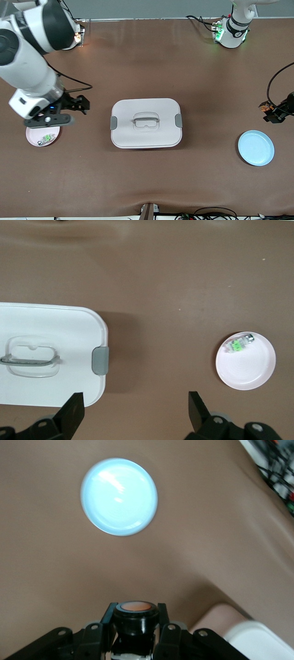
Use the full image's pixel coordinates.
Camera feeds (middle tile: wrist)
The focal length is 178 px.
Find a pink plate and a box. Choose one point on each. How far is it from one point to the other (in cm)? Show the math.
Pink plate: pixel (245, 371), depth ≈ 56.0 cm
Box: pixel (50, 353), depth ≈ 40.4 cm
Difference in the image plane ≈ 53.9 cm
Depth difference = 56.0 − 40.4 = 15.6 cm
Total distance = √(difference in the image plane² + depth difference²) = √(53.9² + 15.6²) = 56.1 cm
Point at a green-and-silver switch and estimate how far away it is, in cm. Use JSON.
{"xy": [238, 344], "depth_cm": 52.6}
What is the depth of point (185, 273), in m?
0.537
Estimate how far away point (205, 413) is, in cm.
11.5
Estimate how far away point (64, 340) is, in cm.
40.2
